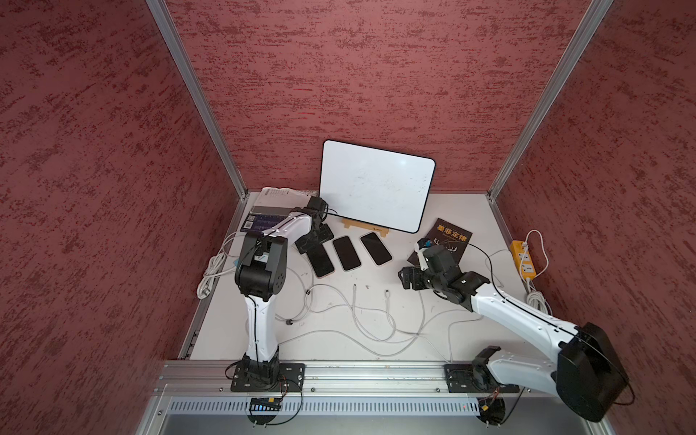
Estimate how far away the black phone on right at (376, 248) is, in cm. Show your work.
Endpoints: (365, 233), (386, 263)
True size ≈ 15.0 cm
Size in the image = √((386 − 365)² + (263 − 233)²) = 37 px
Focal length ≈ 260 px
Depth = focal length × true size / size in the image = 260 × 15.0 / 37 = 105.4 cm
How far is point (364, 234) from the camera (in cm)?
106.8
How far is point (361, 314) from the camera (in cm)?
87.3
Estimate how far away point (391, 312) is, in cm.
87.6
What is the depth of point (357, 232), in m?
1.07
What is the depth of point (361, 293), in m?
0.92
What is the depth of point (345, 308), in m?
0.88
